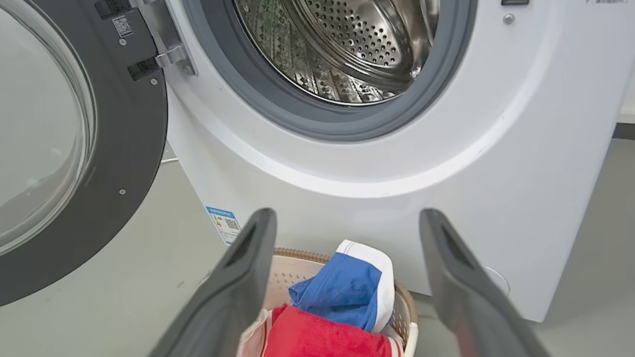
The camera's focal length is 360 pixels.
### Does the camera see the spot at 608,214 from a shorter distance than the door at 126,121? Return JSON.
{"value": false}

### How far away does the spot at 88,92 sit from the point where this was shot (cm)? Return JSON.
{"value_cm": 43.3}

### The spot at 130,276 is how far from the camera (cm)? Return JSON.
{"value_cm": 82.8}

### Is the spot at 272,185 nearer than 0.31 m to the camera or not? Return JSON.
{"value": false}

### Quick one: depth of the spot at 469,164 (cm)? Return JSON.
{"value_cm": 39.9}

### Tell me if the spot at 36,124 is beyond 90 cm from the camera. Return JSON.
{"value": false}

